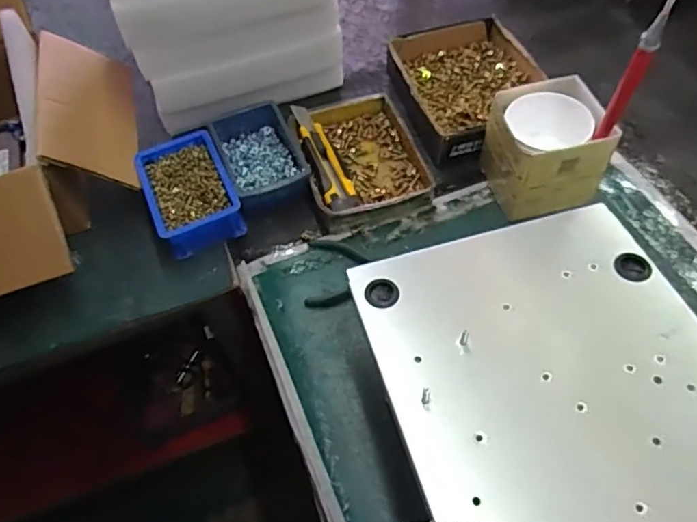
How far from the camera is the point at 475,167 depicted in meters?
0.70

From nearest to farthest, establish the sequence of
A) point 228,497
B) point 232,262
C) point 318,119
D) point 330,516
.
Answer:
point 330,516 → point 232,262 → point 318,119 → point 228,497

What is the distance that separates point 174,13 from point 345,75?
271 mm

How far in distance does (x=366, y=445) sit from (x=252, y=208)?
30.6cm

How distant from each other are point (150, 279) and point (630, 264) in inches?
19.71

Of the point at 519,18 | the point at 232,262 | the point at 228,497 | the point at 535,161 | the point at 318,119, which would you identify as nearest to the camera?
the point at 535,161

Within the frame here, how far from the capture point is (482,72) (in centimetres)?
77.5

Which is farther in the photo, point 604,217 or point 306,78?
point 306,78

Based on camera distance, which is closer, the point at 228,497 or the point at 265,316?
the point at 265,316

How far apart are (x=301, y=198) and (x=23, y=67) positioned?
1.233ft

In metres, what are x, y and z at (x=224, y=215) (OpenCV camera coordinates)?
(-0.142, -0.052, 0.622)

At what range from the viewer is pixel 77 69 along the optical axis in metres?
0.72

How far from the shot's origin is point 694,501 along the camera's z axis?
37.0cm

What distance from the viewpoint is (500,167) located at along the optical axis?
25.35 inches

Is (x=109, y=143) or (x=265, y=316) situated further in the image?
(x=109, y=143)

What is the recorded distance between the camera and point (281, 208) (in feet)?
2.20

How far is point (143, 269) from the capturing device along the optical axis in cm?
64.2

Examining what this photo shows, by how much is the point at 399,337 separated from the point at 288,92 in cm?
43.3

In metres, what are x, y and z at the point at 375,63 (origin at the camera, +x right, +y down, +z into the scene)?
(0.041, -0.301, 0.830)

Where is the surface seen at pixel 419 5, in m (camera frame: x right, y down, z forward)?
(0.118, -0.427, 0.909)

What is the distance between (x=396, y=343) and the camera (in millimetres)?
447

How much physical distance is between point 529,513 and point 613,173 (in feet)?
1.50

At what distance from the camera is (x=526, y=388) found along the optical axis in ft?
1.38
